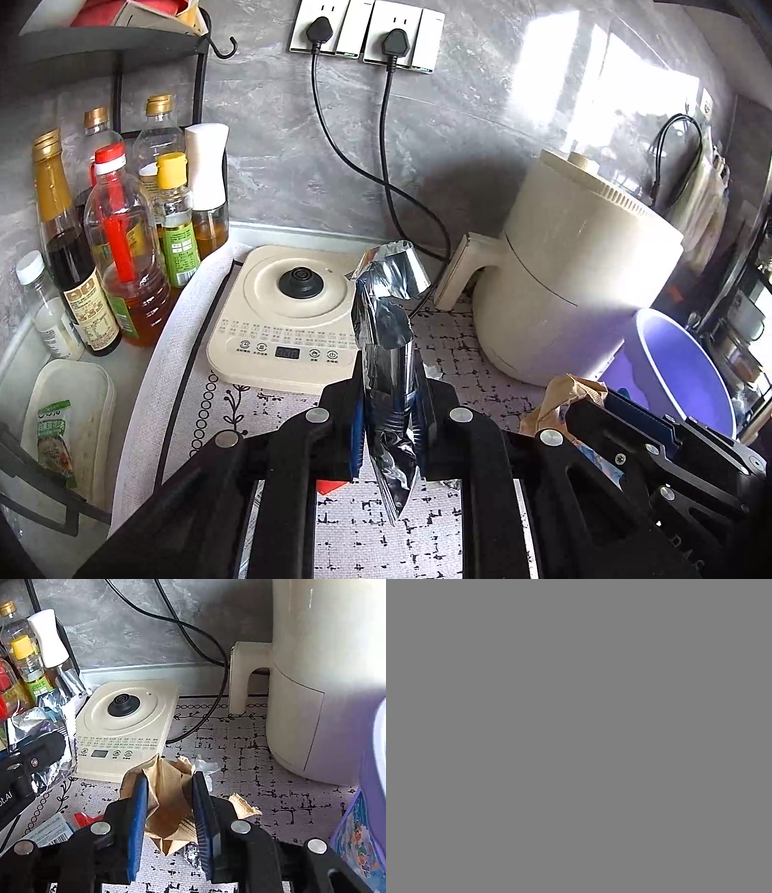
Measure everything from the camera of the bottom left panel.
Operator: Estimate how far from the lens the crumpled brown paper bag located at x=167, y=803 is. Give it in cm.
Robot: 11.7 cm
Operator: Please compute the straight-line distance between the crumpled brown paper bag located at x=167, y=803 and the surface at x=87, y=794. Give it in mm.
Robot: 254 mm
